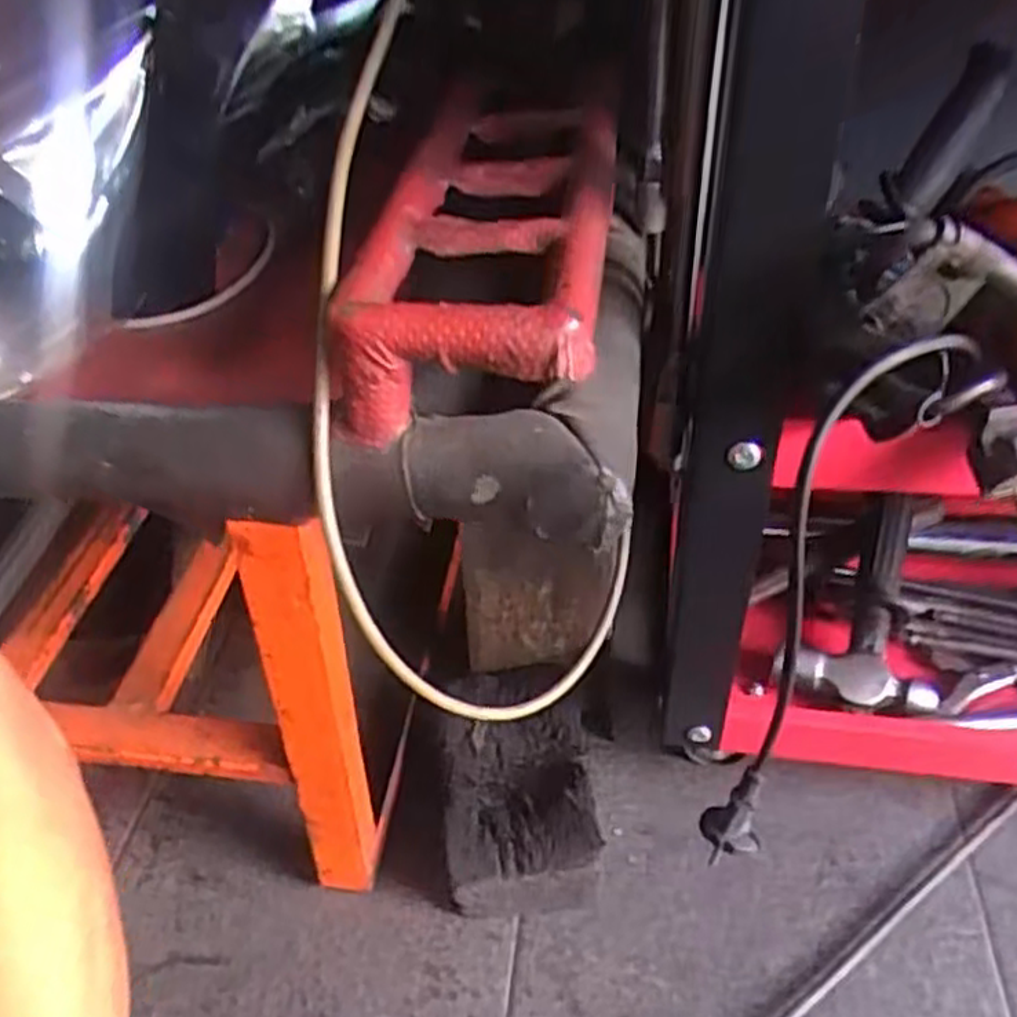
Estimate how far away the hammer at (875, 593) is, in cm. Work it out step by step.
Opposite edges: (885, 498), (915, 714)
True size parallel to the image plane ~ 15.9 cm
Size in pixels = sqrt((915 - 885)**2 + (714 - 498)**2) = 218 px
Focal length ~ 900 px
Depth = focal length * true size / size in pixels = 900 * 15.9 / 218 = 65.6 cm
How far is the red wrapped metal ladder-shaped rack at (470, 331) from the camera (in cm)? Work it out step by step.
Opposite edges: (603, 104), (362, 441)
True size parallel to the image plane ~ 19.7 cm
Size in pixels = sqrt((603 - 362)**2 + (441 - 104)**2) = 414 px
Depth = focal length * true size / size in pixels = 900 * 19.7 / 414 = 42.8 cm
